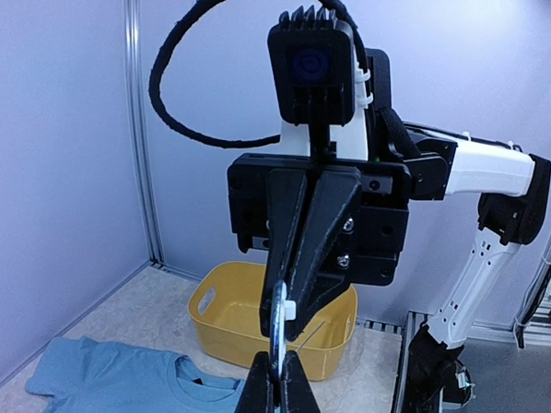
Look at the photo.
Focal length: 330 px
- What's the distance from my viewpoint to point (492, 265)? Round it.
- 16 inches.
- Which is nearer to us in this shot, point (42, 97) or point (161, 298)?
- Point (42, 97).
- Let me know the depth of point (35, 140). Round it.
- 21 inches.
